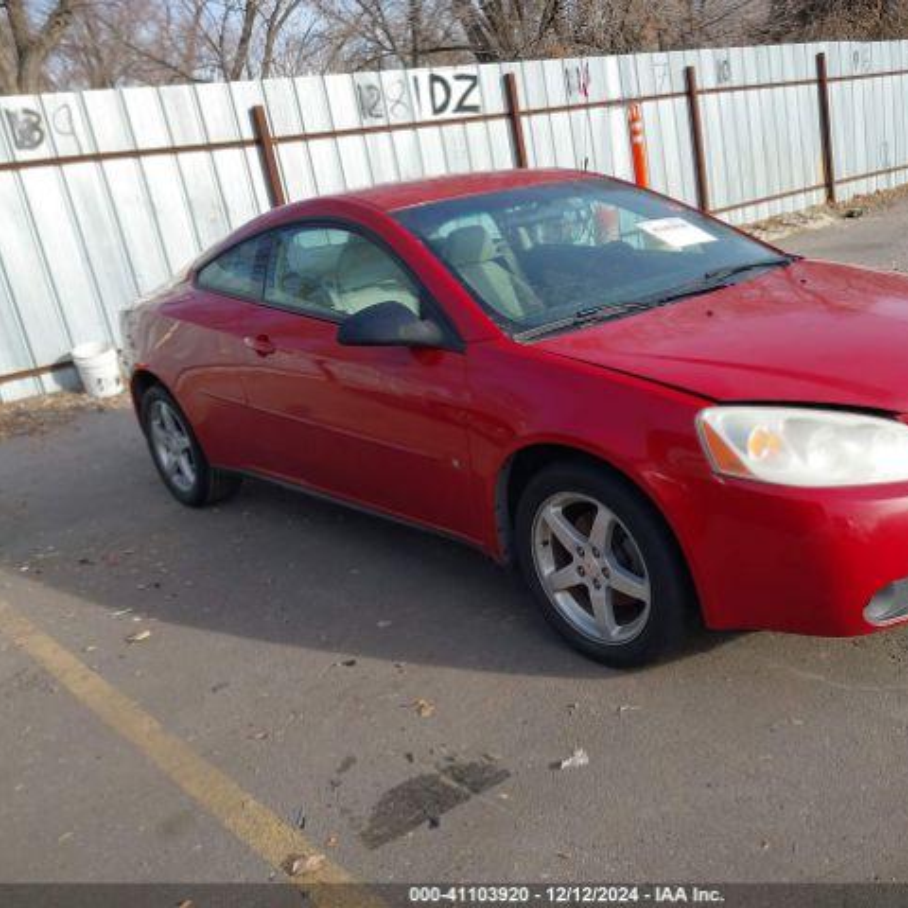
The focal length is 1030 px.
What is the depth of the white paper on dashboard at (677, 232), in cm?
431.2
